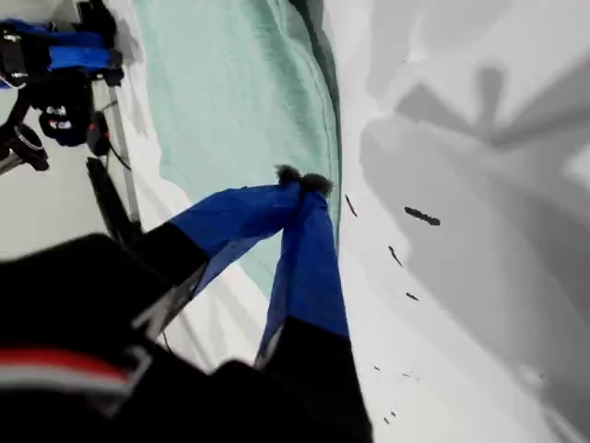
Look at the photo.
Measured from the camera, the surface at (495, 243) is 14.3cm away.
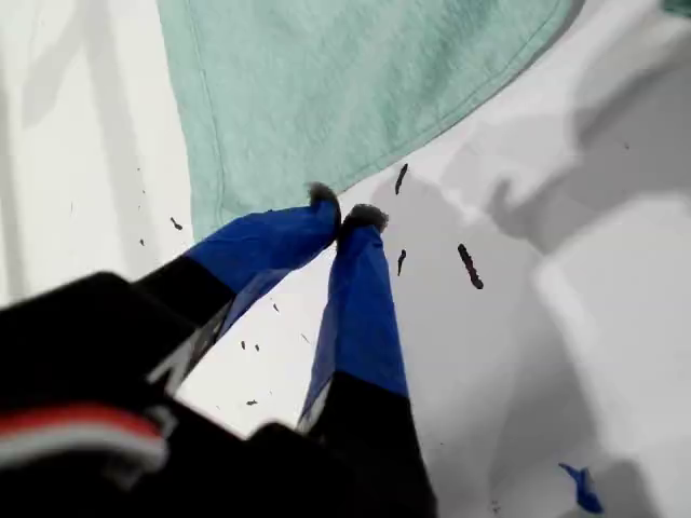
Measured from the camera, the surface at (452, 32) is 16.6cm away.
